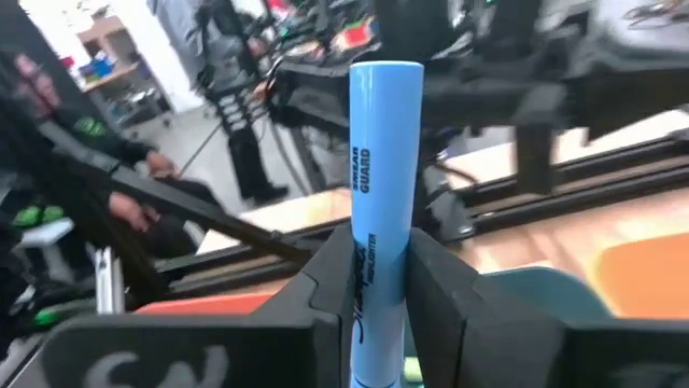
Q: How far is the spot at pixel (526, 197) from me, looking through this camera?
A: I'd estimate 40.6 cm.
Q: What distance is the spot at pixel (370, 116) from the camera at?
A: I'd estimate 8.0 cm.
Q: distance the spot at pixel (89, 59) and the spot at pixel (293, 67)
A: Looks like 447.1 cm.
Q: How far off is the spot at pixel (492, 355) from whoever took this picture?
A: Maybe 5.2 cm.
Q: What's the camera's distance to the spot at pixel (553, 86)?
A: The depth is 21.2 cm.
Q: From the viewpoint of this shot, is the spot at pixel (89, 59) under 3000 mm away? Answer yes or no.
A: No.
